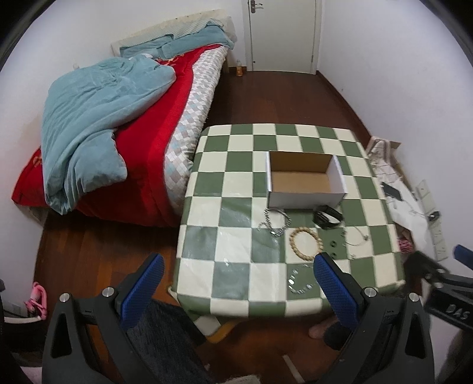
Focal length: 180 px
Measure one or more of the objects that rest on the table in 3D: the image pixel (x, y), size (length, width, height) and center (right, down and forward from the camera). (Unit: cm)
1. black watch: [319, 218], [7.0, 5.3, 2.8], [21.3, 5.8, 38.1] cm
2. open cardboard box: [295, 180], [19.4, 13.8, 6.9], [16.6, -3.0, 41.9] cm

